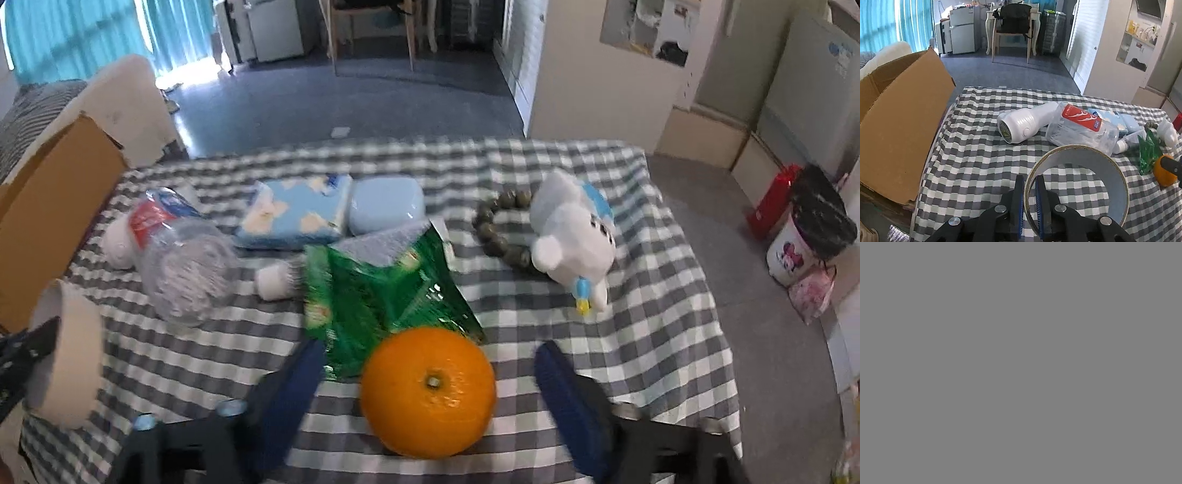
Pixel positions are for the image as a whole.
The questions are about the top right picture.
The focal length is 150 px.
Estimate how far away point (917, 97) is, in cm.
16.5
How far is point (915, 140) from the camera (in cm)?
15.3
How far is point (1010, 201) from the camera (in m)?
0.08
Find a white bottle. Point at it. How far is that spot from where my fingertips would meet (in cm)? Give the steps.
Where the fingertips would meet: at (1027, 181), depth ≈ 13.1 cm
White bottle: at (1025, 125), depth ≈ 19.0 cm
Forward = object depth − fingertip depth = 19.0 − 13.1 = 5.9 cm
Right of the fingertips ≈ -0.4 cm
Down from the fingertips ≈ -5.6 cm
Straight-line distance = √(forward² + right² + down²) = √(5.9² + (-0.4)² + (-5.6)²) = 8.1 cm
